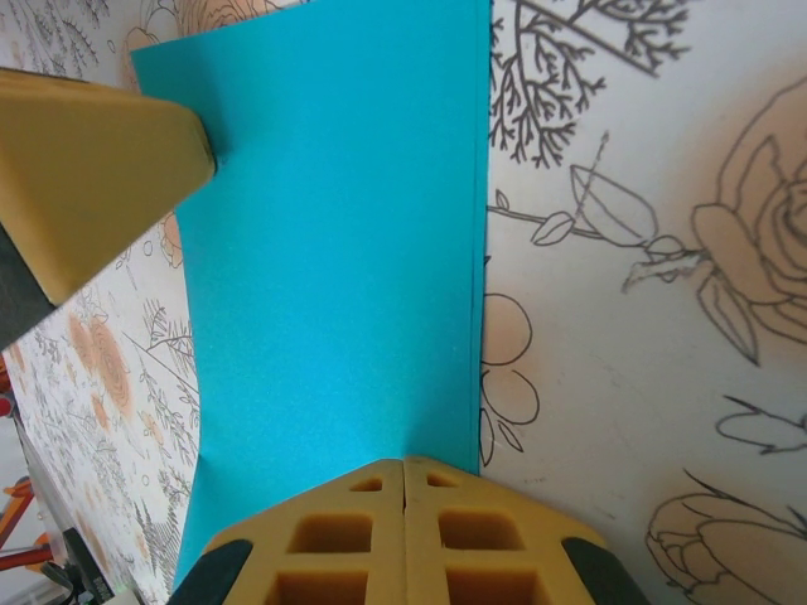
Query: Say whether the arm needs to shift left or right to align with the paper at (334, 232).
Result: Left, that's it.
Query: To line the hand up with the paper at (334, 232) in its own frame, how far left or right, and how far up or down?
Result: It's 1.3cm left and 4.4cm up in the gripper's frame.
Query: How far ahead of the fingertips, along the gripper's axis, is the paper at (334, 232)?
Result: 1.5cm along the approach axis.
